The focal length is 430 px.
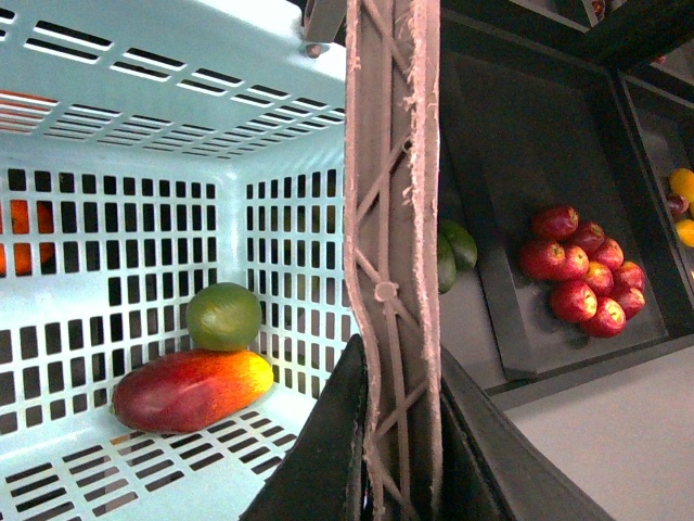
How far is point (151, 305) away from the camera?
34.6 cm

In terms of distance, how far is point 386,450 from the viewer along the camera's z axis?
73mm

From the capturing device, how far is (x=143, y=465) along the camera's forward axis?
276 millimetres

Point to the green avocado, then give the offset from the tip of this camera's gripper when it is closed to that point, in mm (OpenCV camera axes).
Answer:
(226,316), offset (-101, 17, 227)

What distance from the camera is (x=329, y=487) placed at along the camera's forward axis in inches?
2.33

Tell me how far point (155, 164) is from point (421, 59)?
316 millimetres

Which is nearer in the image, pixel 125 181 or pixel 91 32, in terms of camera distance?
pixel 91 32

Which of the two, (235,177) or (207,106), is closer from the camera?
(207,106)

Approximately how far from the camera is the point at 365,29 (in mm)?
76

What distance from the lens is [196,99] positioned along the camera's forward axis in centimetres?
22.6

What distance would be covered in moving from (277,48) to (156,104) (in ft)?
0.286

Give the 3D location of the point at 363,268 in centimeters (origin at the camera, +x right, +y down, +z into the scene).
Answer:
(0.3, 0.0, 7.5)

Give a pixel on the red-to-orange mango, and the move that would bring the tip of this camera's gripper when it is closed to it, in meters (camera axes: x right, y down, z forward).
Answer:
(192, 389), offset (-0.120, 0.067, 0.208)

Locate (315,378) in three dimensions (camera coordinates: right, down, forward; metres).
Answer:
(-0.025, 0.088, 0.340)

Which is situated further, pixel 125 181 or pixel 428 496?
pixel 125 181

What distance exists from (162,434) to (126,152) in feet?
0.683

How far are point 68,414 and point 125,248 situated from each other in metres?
0.126

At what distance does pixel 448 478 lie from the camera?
7.0 centimetres

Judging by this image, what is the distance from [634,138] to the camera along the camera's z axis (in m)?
0.991
